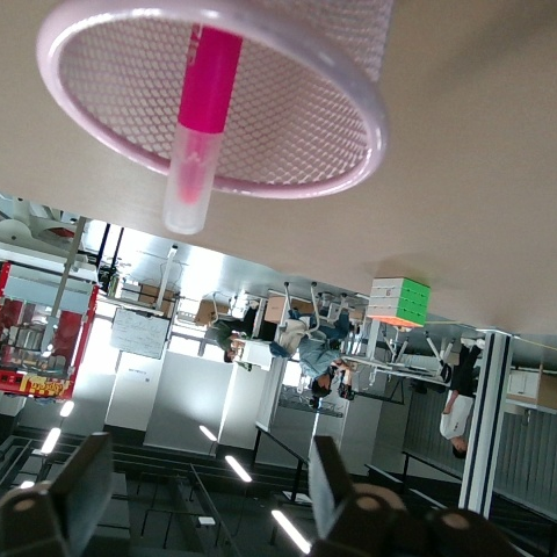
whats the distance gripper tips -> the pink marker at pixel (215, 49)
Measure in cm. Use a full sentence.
The straight-line distance between the gripper tips and the pink marker at pixel (215, 49) is 13.3 centimeters.

